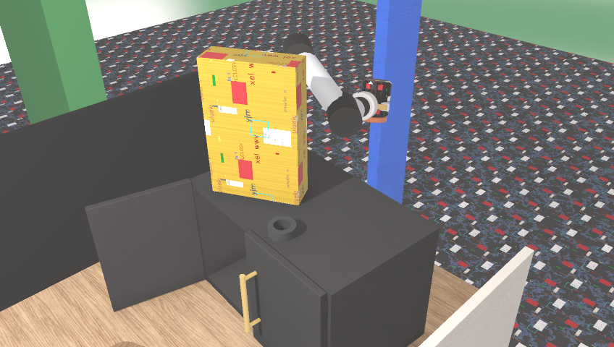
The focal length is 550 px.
1. How far off is the spot at pixel (89, 251) from whoever took this picture?
[1] 64.1 in
[2] 135.4 in
1
2. The box at (255, 122) — depth?
[1] 21.8 in
[2] 40.3 in
2
3. Compared with the spot at pixel (213, 239), is the spot at pixel (346, 256) closer to the camera?
[1] No
[2] Yes
2
4. Estimate the camera's range to the spot at pixel (135, 310).
[1] 21.6 in
[2] 32.6 in
[3] 74.3 in
[4] 49.2 in
4
5. What is the true 3D distance from the box at (255, 122) to the spot at pixel (165, 258)?
[1] 26.7 in
[2] 16.6 in
2
6. The spot at pixel (140, 211) — depth?
[1] 82.9 in
[2] 45.3 in
[3] 151.6 in
2
7. Of the spot at pixel (286, 322) and the spot at pixel (165, 258), which sits deeper in the scene?
[1] the spot at pixel (286, 322)
[2] the spot at pixel (165, 258)
2
